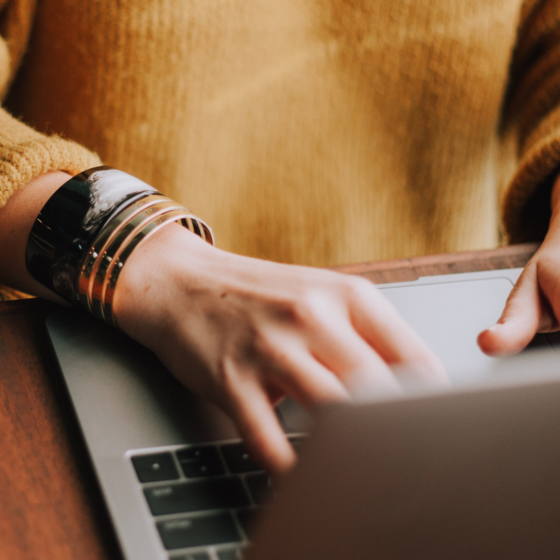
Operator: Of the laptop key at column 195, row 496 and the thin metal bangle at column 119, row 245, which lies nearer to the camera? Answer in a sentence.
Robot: Pretty sure it's the laptop key.
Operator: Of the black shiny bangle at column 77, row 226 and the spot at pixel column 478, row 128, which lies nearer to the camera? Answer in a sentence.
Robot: Pretty sure it's the black shiny bangle at column 77, row 226.
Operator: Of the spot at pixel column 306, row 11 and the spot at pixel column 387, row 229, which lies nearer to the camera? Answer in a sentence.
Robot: Pretty sure it's the spot at pixel column 306, row 11.
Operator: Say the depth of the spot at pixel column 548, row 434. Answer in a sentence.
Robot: It's 27.1 centimetres away.
